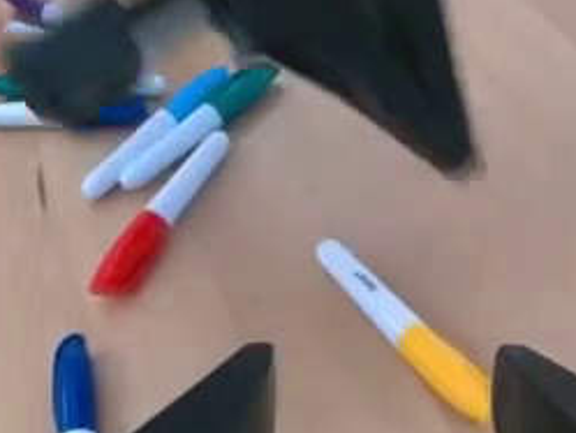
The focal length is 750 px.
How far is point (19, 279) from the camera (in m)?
0.295
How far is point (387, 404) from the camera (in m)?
0.242
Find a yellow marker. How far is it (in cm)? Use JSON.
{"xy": [452, 376], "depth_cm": 23.4}
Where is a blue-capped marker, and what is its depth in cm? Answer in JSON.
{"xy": [211, 79], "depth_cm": 33.9}
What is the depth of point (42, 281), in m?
0.293
